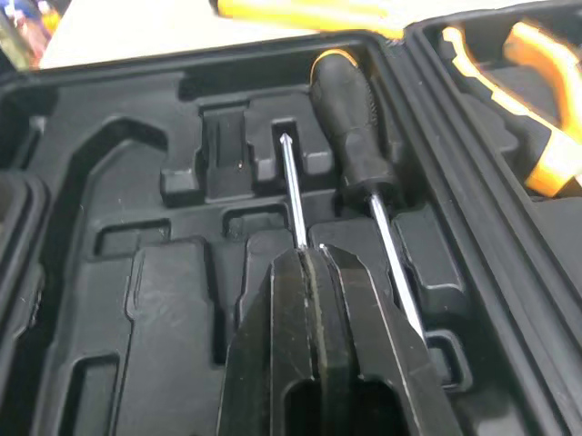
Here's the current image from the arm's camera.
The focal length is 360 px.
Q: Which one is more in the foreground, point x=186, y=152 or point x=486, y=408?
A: point x=486, y=408
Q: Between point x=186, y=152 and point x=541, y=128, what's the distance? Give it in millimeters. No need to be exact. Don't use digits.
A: one hundred twenty-seven millimetres
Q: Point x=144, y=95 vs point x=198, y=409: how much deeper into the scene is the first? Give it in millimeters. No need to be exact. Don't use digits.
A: seventy-five millimetres
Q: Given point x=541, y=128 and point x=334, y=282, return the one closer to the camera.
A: point x=334, y=282
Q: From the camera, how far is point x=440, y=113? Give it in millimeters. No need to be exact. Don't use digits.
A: one hundred thirty-one millimetres
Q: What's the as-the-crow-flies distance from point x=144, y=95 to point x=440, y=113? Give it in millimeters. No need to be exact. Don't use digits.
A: one hundred twenty-eight millimetres
